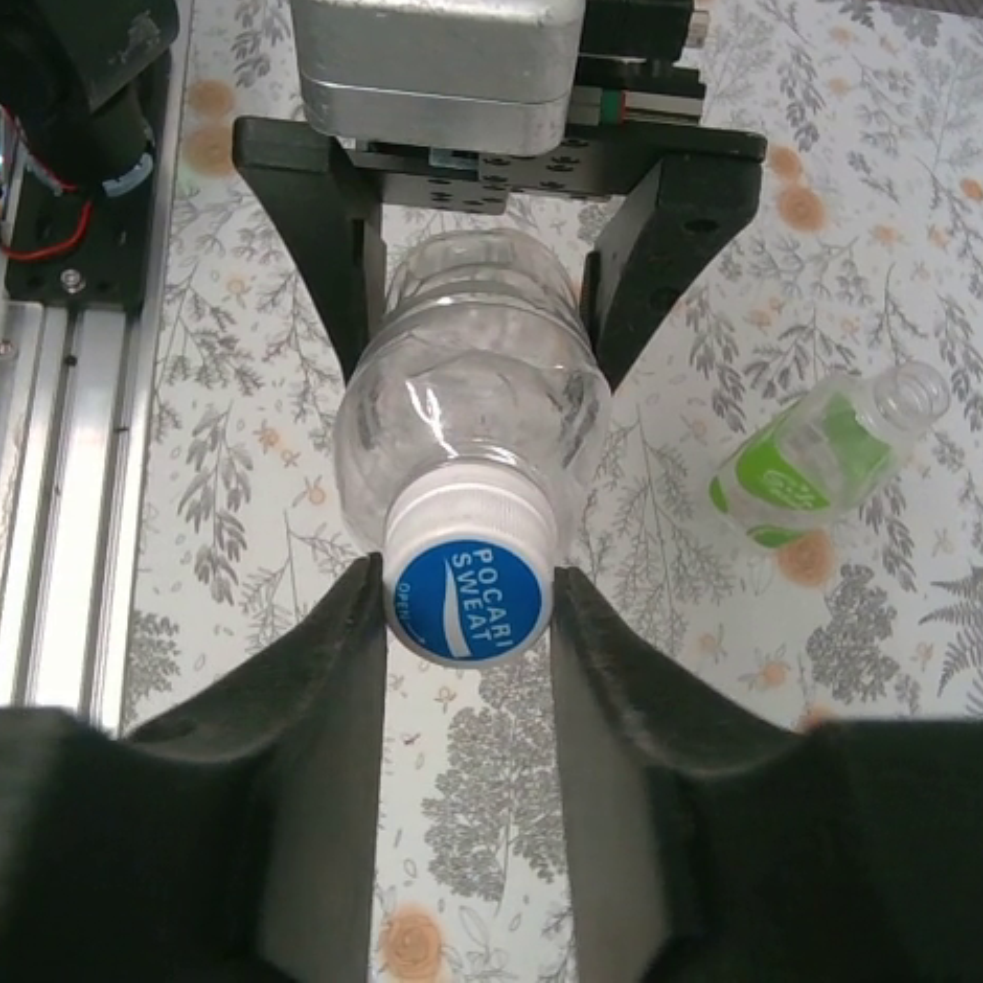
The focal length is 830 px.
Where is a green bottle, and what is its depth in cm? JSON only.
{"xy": [848, 433], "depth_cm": 37.8}
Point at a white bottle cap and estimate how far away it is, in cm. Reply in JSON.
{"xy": [471, 532], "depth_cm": 13.0}
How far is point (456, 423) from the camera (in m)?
0.16
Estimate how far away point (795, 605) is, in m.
0.48
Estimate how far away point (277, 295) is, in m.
0.48
